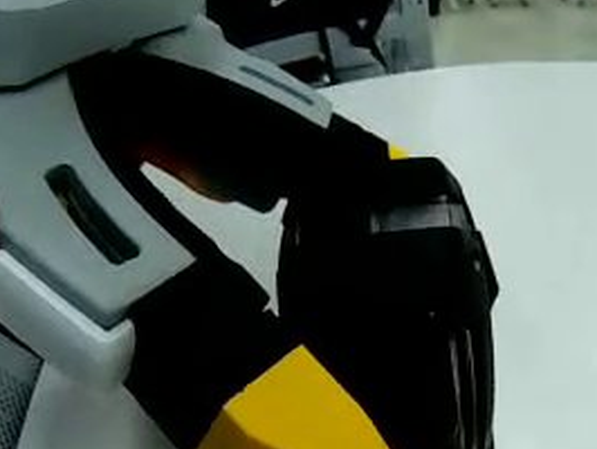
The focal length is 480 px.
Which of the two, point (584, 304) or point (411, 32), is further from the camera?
point (411, 32)

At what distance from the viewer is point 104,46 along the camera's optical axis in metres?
0.118

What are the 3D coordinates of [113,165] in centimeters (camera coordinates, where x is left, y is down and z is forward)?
(4.1, -1.5, 9.8)

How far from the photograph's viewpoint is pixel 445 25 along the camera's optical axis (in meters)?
3.034

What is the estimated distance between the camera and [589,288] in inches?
6.64

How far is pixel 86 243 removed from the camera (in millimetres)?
81

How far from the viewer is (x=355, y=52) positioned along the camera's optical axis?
3.187 feet

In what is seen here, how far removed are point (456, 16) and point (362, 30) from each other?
2.771m

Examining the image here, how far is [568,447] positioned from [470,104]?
27.5 cm

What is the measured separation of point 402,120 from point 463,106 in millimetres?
47

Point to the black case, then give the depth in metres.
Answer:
(393, 337), 0.086 metres

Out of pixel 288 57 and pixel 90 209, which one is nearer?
pixel 90 209

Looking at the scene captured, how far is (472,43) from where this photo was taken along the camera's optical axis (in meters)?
2.638

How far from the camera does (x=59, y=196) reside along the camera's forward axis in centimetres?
9.1

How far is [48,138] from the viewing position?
9.3cm

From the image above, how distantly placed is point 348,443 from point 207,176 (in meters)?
0.105

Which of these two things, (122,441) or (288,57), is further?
(288,57)

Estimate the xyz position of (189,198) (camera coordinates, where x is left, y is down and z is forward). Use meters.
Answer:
(0.080, -0.021, 0.345)
